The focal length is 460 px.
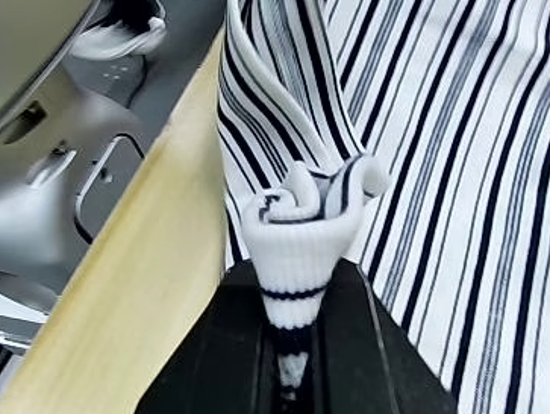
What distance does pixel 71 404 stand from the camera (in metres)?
0.154

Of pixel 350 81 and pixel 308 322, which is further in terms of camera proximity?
pixel 350 81

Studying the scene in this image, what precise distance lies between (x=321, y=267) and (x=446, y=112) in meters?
0.156

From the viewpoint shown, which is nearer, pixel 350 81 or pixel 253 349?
pixel 253 349

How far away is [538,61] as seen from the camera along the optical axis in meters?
0.211

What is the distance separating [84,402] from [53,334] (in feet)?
0.095

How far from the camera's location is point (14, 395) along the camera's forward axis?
0.157 m

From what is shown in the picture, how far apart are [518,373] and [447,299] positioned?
0.100 feet

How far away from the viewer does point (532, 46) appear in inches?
8.50

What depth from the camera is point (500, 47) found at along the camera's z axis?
0.217 m

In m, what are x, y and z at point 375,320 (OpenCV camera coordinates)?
(0.015, 0.017, 0.065)

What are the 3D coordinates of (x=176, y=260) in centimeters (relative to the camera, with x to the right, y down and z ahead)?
(-3.9, 2.1, 18.4)

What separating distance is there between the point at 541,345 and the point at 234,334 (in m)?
0.119

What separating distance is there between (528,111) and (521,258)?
0.075 m

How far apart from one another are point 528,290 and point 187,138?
159 millimetres

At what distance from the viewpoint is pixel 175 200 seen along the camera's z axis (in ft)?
0.662

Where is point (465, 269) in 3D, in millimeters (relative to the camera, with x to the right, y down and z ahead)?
(67, 22, 156)

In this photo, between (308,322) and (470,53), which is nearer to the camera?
(308,322)

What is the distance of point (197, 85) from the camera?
9.62 inches

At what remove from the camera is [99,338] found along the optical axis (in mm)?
168

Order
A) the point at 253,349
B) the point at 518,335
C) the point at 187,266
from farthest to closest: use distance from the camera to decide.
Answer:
the point at 187,266
the point at 518,335
the point at 253,349

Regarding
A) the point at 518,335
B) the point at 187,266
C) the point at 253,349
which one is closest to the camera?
the point at 253,349

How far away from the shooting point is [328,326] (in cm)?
6.4
